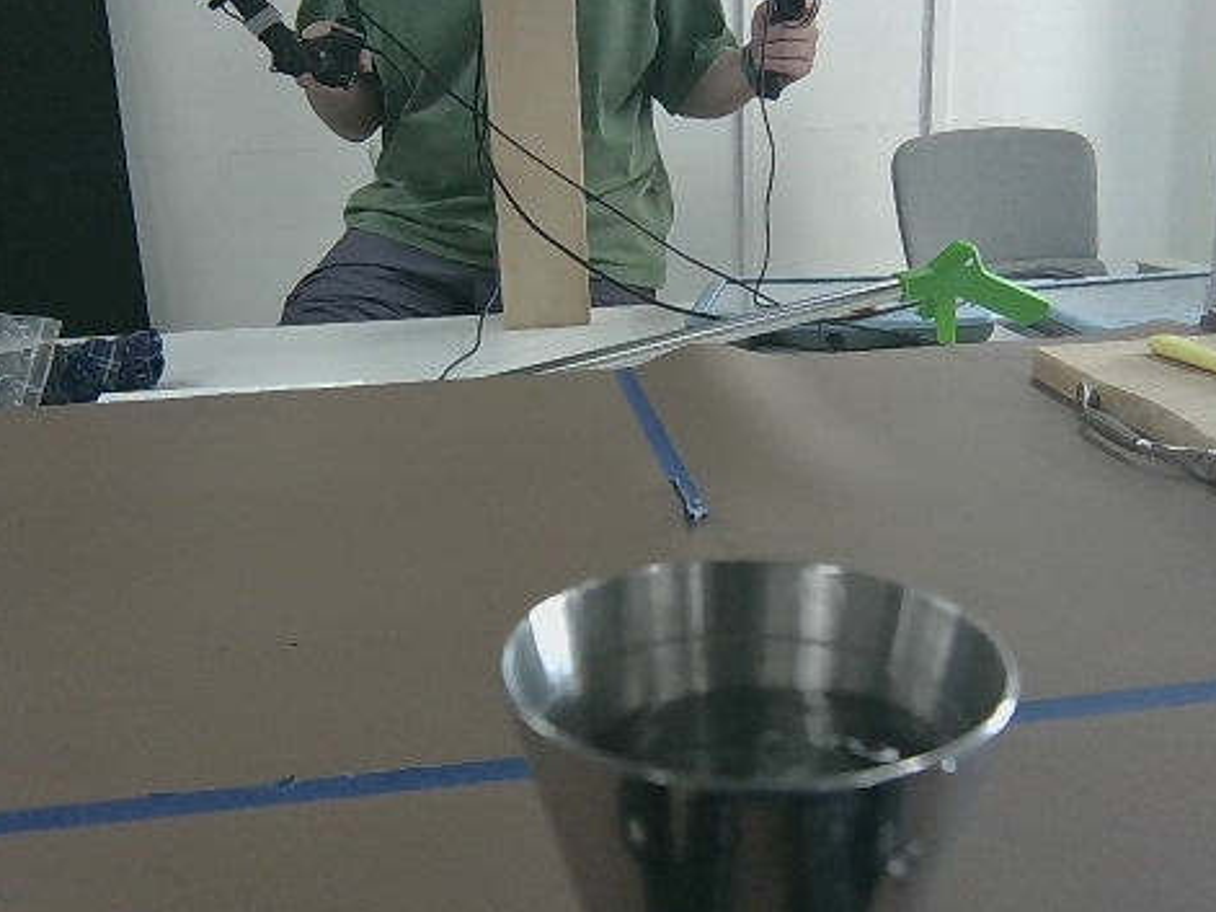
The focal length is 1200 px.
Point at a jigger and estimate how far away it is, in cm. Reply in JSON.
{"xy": [755, 737], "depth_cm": 21.3}
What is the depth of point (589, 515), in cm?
47.7
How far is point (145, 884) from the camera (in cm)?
26.9
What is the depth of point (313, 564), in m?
0.438
